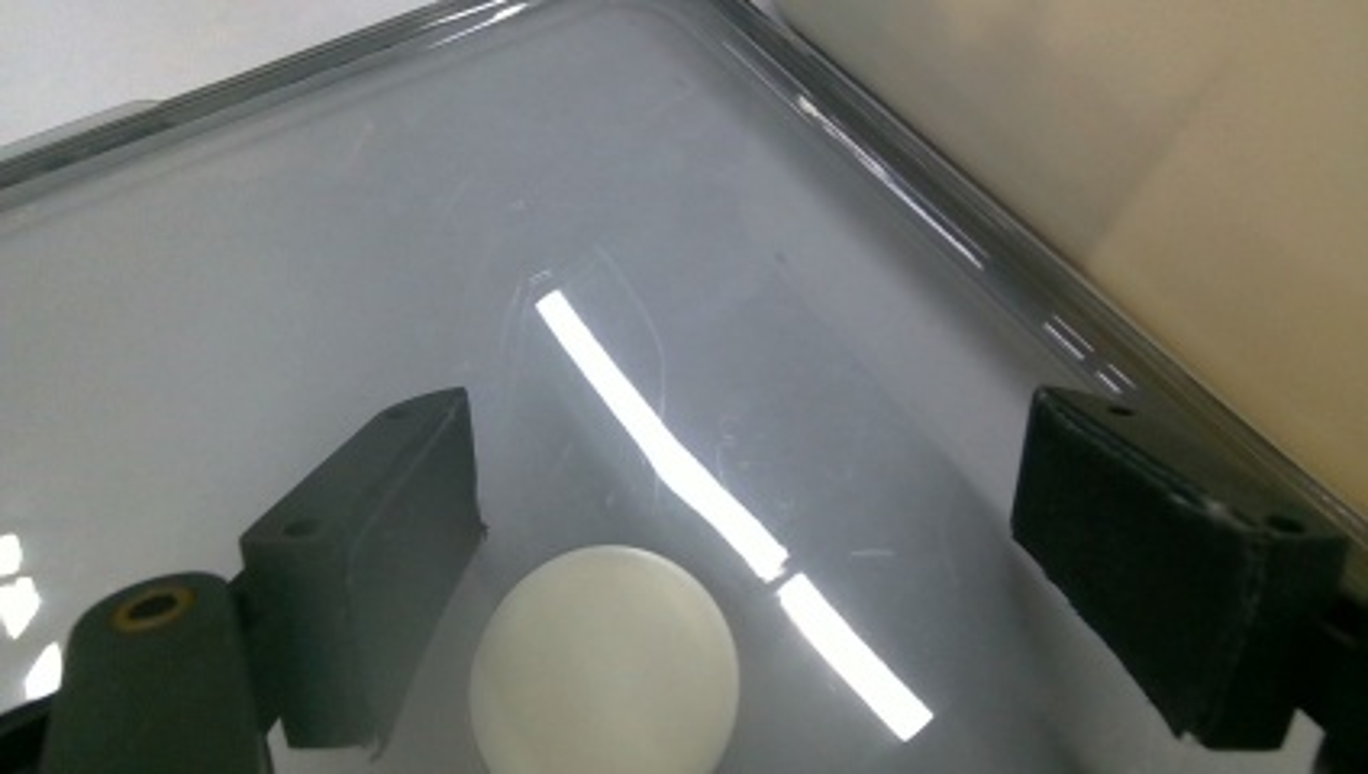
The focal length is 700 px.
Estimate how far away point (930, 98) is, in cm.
13.7
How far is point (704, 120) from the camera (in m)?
0.15
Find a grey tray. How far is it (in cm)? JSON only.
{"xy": [324, 243], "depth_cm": 13.5}
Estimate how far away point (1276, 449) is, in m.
0.11
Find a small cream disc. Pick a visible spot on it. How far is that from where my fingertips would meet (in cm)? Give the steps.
Where the fingertips would meet: pixel (738, 439), depth ≈ 11.2 cm
Small cream disc: pixel (604, 665), depth ≈ 9.4 cm
Forward = object depth - fingertip depth = 9.4 - 11.2 = -1.8 cm
Right of the fingertips ≈ -1.9 cm
Down from the fingertips ≈ 2.9 cm
Distance = √(forward² + right² + down²) = √((-1.8)² + (-1.9)² + 2.9²) = 3.9 cm
